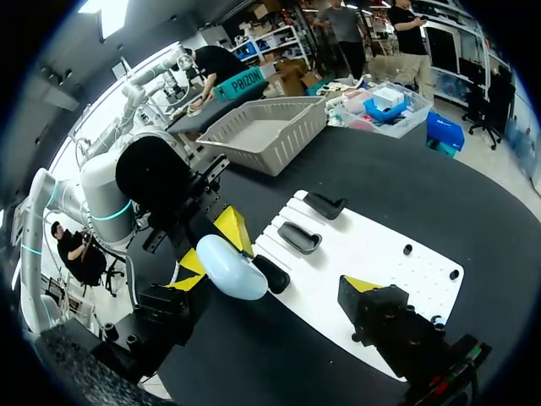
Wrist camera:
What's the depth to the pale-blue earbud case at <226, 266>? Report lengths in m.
0.096 m
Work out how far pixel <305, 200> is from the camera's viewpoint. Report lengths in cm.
25.8 cm
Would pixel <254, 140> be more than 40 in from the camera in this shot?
No
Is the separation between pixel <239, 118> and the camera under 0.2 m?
No
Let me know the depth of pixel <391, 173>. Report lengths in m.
0.259 m
